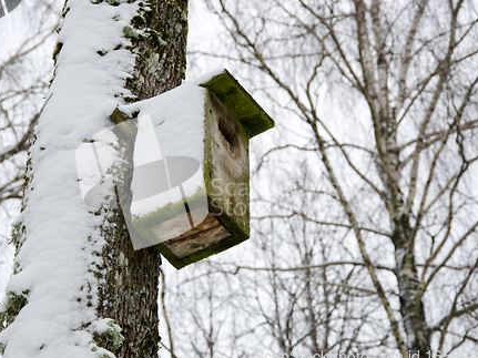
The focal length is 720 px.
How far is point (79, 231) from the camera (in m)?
1.267
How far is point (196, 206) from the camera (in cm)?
130.9
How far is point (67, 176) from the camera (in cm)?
131.4
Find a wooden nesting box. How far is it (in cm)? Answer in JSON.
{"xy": [215, 181], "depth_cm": 134.8}
